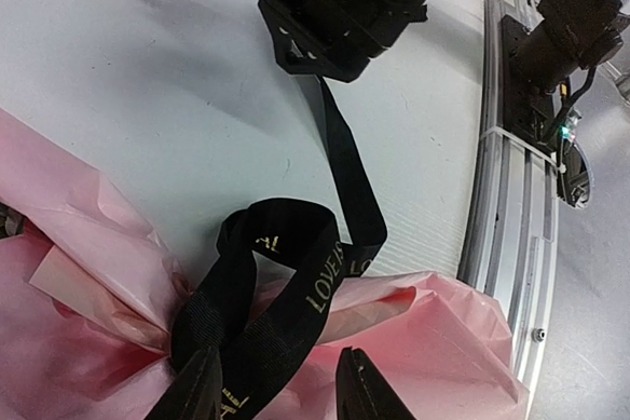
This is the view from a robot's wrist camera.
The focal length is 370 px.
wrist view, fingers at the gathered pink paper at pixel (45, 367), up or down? To aim directly at the gathered pink paper at pixel (45, 367), the end effector must shift, in its own camera frame, down.
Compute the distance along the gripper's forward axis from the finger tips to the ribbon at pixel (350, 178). The forward distance from the fingertips along the gripper's axis to the ribbon at pixel (350, 178) is 0.172 m.
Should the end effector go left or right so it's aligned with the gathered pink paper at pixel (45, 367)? Compared with the jaws, the gathered pink paper at pixel (45, 367) is off to the left.
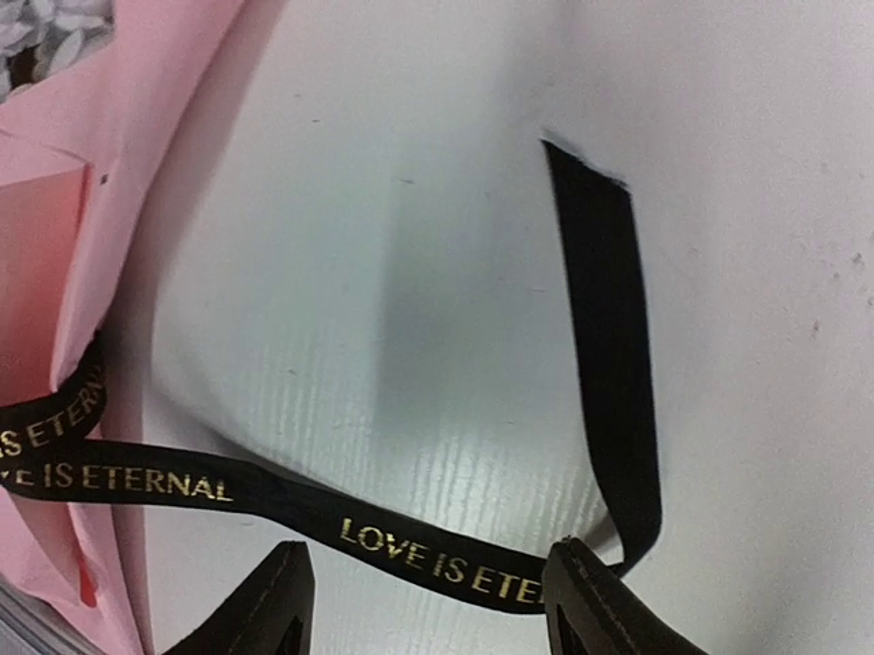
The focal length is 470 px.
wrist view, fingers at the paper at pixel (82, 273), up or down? To aim directly at the paper at pixel (82, 273), the end effector must shift, in its own camera frame, up.
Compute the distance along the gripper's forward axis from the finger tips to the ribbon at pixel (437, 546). The forward distance from the fingertips along the gripper's axis to the ribbon at pixel (437, 546) is 0.048 m.
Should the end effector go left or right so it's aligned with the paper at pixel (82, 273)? Compared with the jaws, the paper at pixel (82, 273) is off to the left.
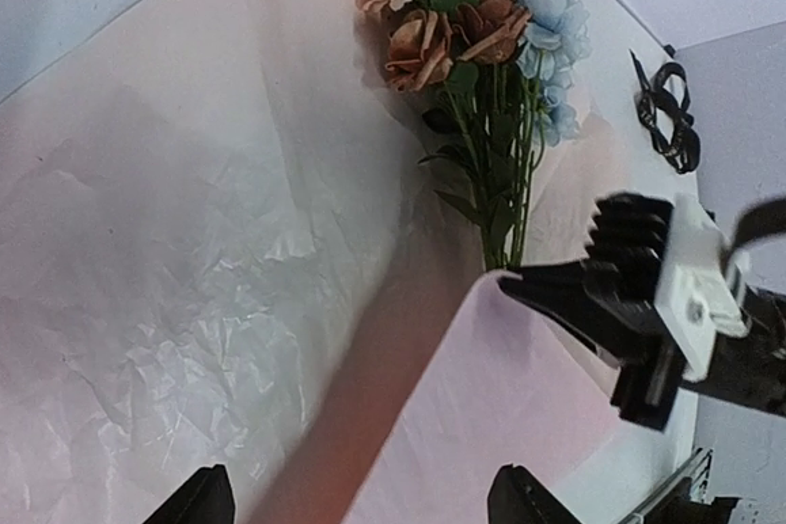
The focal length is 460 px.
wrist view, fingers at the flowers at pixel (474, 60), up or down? To aim directly at the flowers at pixel (474, 60), the end effector must shift, in its own camera frame, up.
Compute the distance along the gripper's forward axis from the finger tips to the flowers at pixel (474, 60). The forward distance from the fingertips along the gripper's axis to the flowers at pixel (474, 60) is 0.220 m.
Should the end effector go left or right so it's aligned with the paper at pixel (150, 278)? Compared with the jaws, the paper at pixel (150, 278) is off to the left.
